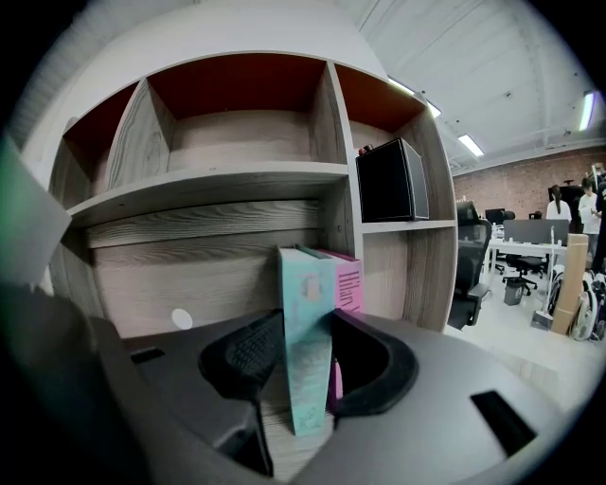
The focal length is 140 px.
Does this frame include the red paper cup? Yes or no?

no

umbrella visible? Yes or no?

no

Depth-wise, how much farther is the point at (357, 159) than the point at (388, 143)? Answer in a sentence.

My estimate is 5.3 cm.

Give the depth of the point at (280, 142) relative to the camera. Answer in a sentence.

That's 25.2 cm.

